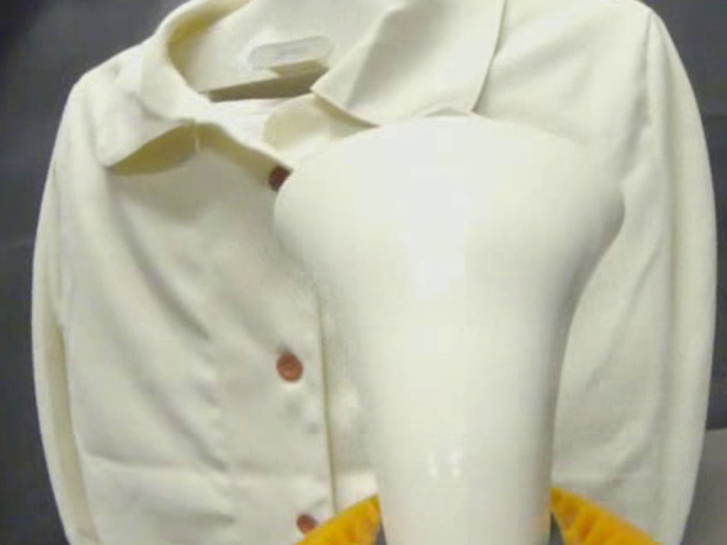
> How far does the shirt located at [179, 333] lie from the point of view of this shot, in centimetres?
Around 28.8 cm.
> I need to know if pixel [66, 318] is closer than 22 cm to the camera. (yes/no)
no
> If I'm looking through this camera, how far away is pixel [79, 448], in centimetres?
It's roughly 31.2 cm from the lens.
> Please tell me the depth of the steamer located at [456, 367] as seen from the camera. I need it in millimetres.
I'd estimate 106 mm.
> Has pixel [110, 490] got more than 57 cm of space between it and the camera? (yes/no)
no
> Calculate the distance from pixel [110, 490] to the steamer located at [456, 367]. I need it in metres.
~0.312 m
